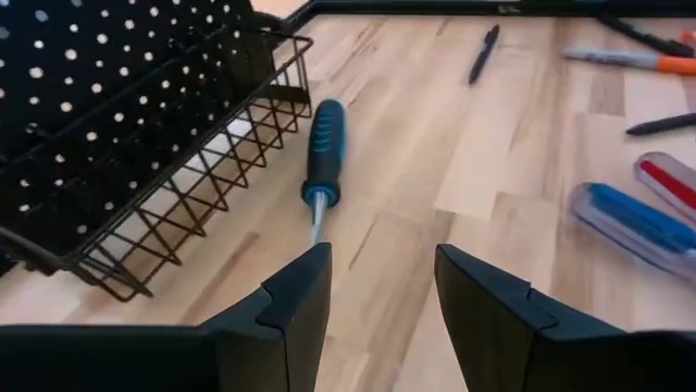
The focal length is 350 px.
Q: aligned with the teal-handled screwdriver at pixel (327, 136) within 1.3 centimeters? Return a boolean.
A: False
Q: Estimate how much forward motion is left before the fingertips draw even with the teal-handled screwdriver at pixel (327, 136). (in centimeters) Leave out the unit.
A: 21
